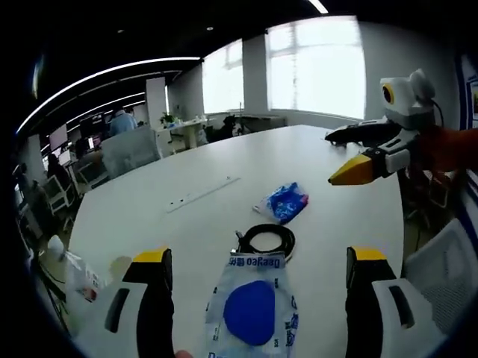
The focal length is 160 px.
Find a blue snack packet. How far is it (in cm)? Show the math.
Pixel: (286, 202)
Endpoints: (272, 192), (294, 217)
Size in the image = sqrt((294 - 272)^2 + (217 - 192)^2) = 33 px
True size: about 8.3 cm
Distance = focal length * true size / size in the image = 160 * 8.3 / 33 = 40.2 cm
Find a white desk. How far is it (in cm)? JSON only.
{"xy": [149, 216], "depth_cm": 38.7}
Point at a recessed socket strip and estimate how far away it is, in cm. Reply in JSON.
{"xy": [203, 192], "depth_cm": 49.8}
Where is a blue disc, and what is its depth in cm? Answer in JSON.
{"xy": [252, 318], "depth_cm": 16.5}
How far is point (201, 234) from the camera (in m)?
0.337
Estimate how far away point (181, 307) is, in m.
0.178
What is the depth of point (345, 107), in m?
1.796
